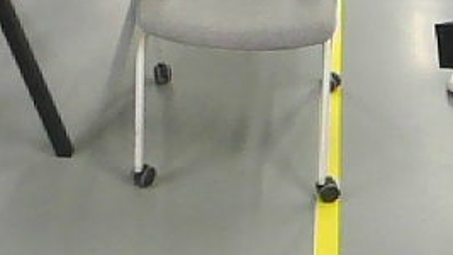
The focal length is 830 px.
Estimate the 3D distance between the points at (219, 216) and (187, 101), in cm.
58.1
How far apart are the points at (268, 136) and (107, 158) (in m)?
0.442
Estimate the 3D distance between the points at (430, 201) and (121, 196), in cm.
75.6
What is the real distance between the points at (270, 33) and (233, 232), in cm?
45.7
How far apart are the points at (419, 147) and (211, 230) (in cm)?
62.0
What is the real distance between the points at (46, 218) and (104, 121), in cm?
37.2
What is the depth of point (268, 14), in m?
1.935
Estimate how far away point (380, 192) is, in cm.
202.3
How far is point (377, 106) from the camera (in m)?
2.337
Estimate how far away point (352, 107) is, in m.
2.355
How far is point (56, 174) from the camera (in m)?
2.118
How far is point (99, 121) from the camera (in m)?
2.280
